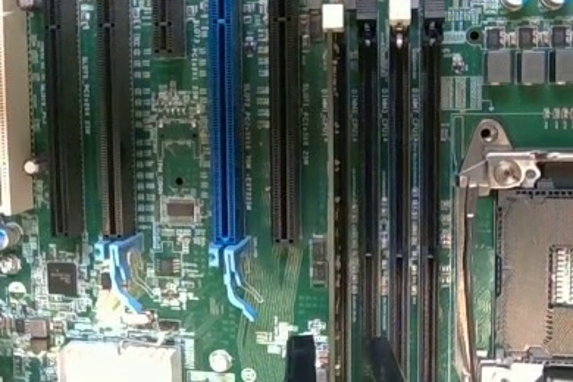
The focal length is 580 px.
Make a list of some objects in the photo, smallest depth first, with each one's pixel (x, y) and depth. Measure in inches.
- black expansion slot: [400, 90], 7.6 in
- black expansion slot: [369, 81], 7.6 in

